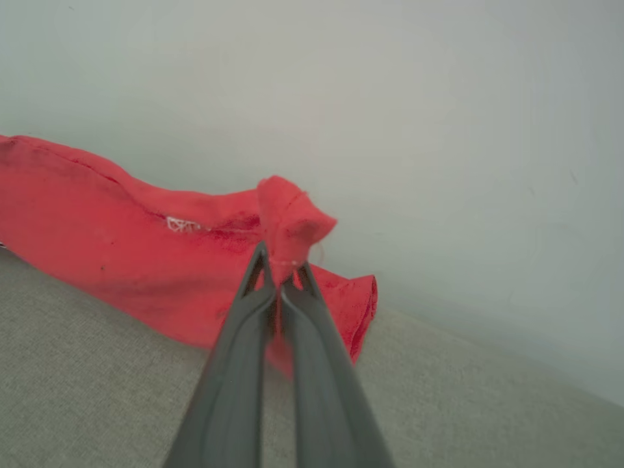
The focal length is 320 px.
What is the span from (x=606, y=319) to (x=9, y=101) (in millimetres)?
1000

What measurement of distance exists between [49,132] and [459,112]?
68.2 cm

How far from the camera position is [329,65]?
33.1 centimetres

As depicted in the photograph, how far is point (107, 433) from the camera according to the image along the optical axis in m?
0.177

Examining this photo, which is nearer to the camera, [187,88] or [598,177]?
[598,177]

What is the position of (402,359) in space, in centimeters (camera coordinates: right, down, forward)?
(7.4, 10.4, 27.3)

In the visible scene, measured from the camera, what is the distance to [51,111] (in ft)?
1.672

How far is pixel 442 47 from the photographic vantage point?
0.295 m

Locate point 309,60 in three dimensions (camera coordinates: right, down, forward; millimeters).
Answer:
(-3, -184, 334)

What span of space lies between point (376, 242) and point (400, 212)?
54mm

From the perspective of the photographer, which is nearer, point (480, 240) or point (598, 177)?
point (598, 177)

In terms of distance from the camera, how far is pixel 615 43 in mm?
257

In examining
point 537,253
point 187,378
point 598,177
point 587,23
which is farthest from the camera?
point 537,253

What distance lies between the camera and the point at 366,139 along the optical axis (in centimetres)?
36.2

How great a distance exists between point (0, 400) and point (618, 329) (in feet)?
1.925

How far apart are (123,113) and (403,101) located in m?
0.406

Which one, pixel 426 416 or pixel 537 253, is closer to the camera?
pixel 426 416

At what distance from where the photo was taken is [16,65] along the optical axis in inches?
18.85

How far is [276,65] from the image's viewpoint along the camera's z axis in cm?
34.7

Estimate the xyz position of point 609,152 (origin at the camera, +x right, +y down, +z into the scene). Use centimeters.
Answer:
(26.3, -7.2, 29.9)

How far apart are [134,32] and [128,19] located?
0.015 meters

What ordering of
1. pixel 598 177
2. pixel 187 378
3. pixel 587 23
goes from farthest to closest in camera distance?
1. pixel 598 177
2. pixel 587 23
3. pixel 187 378

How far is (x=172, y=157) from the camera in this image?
46.8 cm
